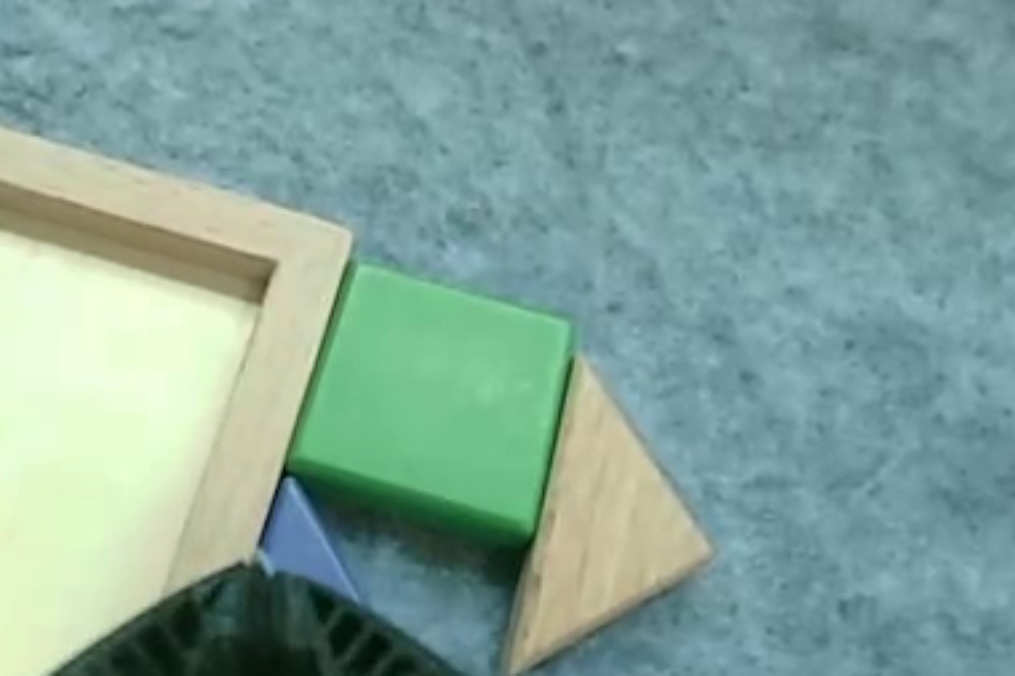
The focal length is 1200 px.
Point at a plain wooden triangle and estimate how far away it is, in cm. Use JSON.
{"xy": [599, 519], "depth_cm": 16.7}
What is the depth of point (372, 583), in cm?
16.9
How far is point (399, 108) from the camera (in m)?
0.205
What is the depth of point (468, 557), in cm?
17.2
